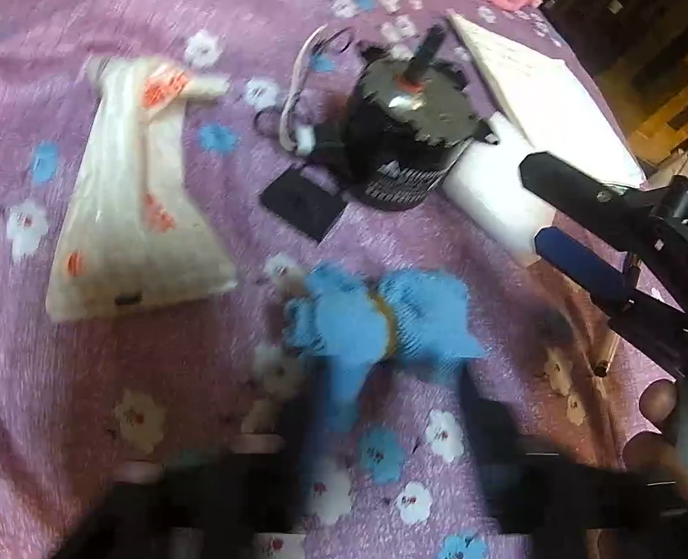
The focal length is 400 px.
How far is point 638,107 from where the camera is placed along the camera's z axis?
150.2 centimetres

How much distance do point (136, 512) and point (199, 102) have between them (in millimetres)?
177

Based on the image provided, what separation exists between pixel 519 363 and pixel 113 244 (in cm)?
18.1

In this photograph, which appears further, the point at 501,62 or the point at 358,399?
the point at 501,62

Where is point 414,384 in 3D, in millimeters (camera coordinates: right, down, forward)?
(28, 43, 161)

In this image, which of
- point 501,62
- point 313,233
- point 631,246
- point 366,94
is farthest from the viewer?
point 501,62

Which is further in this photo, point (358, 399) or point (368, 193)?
point (368, 193)

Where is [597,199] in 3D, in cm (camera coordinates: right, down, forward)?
(8.6, -2.8, 11.7)

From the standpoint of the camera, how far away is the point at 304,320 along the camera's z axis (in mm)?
138

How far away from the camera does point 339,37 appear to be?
0.772 feet

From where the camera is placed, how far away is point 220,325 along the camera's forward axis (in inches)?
5.69

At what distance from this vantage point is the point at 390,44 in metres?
0.261

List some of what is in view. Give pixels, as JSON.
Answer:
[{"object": "blue cloth", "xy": [378, 317]}]

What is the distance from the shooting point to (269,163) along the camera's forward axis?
0.182 metres

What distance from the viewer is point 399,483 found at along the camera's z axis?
0.141 meters

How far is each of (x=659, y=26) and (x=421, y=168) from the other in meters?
2.285

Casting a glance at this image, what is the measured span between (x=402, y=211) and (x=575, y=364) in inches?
5.04

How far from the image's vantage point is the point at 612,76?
1.641m
